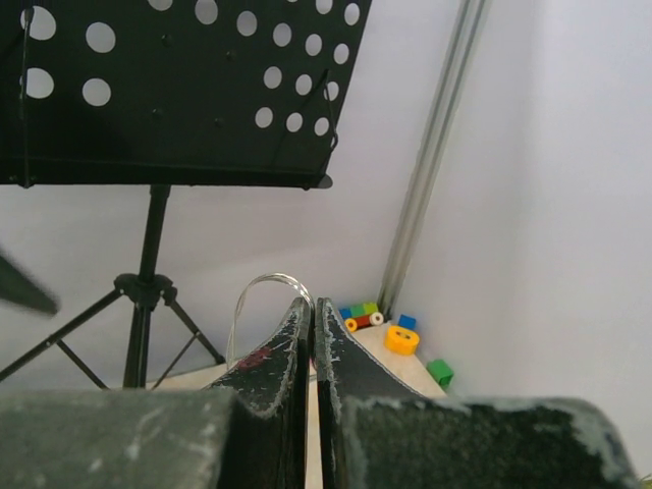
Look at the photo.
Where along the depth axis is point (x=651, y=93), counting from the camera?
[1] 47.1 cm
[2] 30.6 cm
1
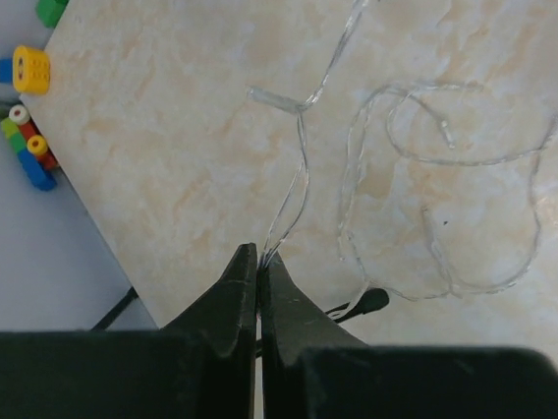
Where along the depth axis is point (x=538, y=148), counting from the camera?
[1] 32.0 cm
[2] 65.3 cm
1
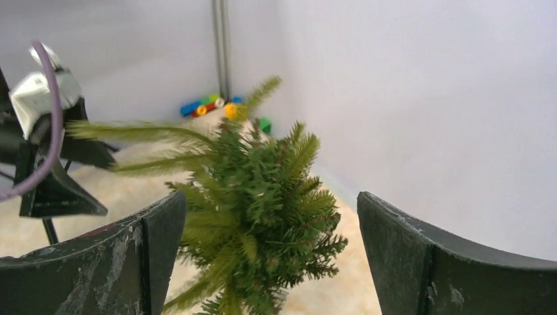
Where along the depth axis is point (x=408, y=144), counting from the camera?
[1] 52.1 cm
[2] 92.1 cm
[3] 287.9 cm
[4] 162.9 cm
1
